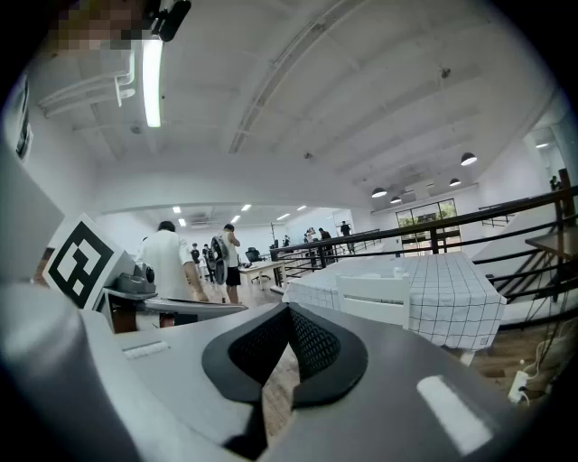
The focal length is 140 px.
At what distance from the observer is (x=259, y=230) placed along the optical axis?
5241mm

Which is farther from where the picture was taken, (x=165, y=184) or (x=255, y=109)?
(x=165, y=184)

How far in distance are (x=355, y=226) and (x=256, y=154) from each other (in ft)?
13.947

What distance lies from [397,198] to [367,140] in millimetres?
3153

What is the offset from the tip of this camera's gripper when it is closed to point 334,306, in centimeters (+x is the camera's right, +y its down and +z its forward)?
(27.6, 37.5, 63.3)

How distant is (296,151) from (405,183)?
182.30 inches

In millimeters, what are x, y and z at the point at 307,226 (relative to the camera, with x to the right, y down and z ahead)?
(709, -347, 5346)

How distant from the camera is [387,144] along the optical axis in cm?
302.7

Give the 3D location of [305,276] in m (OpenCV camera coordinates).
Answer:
(0.140, 0.364, 1.154)

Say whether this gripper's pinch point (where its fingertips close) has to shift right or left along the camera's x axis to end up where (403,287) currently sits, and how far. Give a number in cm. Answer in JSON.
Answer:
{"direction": "right", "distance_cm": 47.4}

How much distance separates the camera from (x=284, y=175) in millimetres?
3357

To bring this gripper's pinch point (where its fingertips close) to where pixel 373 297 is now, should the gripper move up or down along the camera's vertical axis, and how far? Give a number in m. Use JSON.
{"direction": "down", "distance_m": 0.241}

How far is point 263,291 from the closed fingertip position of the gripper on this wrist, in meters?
3.330

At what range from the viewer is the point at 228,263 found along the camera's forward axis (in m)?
2.219

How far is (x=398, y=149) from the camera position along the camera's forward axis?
311.8cm

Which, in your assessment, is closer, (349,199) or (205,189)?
(205,189)

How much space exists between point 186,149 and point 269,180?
2034mm

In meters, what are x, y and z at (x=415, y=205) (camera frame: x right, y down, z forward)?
(5.231, -1.228, 4.391)

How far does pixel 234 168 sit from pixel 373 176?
4.643 metres

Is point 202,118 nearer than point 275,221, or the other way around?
point 202,118

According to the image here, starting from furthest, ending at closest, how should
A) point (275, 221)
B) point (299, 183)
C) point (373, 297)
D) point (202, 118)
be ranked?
point (275, 221) > point (299, 183) > point (202, 118) > point (373, 297)

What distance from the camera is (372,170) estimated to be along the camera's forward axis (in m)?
4.154

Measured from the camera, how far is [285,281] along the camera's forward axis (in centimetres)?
256.7

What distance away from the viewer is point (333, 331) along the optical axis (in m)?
0.064

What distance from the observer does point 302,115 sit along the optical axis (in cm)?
223.1

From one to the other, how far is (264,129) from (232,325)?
331.6 cm

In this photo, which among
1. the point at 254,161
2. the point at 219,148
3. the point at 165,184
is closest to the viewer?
the point at 165,184
